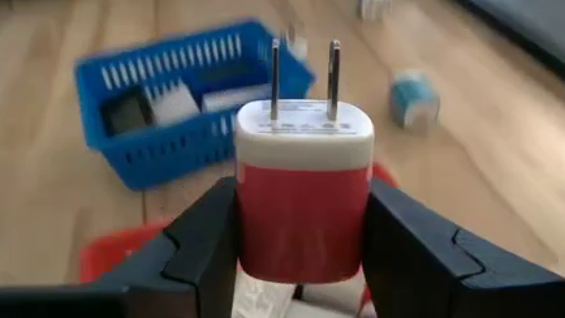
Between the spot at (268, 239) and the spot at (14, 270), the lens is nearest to the spot at (268, 239).
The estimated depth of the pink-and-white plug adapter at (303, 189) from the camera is 89 mm.
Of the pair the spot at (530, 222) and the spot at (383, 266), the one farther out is the spot at (530, 222).
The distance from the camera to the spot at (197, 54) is 345 mm.
